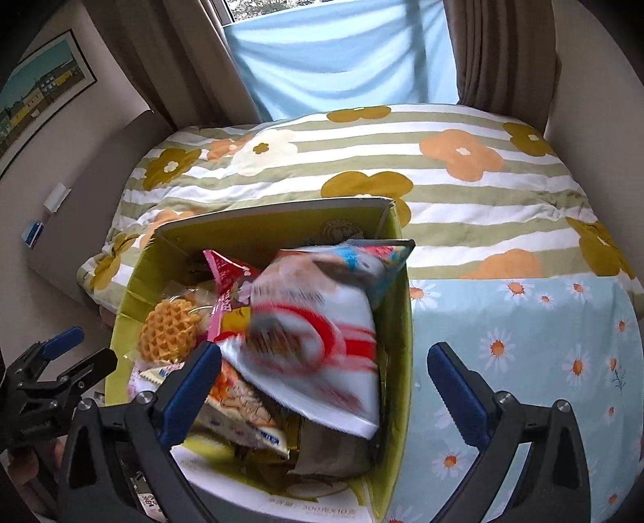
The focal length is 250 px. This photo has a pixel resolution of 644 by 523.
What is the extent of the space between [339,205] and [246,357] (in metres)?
0.143

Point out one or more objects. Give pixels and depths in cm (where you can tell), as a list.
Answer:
- green cardboard box (398,322): 16.3 cm
- window (271,7)
- light blue daisy sheet (523,362): 20.5 cm
- clear-wrapped waffle pack (169,329)
- striped floral quilt (442,160): 63.6 cm

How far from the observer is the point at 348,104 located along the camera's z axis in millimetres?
1091

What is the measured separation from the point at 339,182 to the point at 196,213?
0.494m

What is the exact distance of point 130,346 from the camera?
0.755 feet

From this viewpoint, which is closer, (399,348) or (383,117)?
(399,348)

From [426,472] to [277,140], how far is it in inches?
40.72

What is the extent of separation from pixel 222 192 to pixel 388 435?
87.4 centimetres

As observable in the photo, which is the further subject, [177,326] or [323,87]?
[323,87]

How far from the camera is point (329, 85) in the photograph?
3.317ft

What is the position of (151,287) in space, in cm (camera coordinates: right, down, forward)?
(-23.3, 1.7, 28.0)

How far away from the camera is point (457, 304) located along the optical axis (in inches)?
10.59

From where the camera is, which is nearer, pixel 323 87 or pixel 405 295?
pixel 405 295

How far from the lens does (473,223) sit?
52.3cm

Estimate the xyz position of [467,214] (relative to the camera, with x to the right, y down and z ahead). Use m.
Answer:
(0.368, -0.152, 0.537)

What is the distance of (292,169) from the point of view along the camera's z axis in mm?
767

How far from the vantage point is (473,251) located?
480mm

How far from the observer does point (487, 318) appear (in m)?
0.247
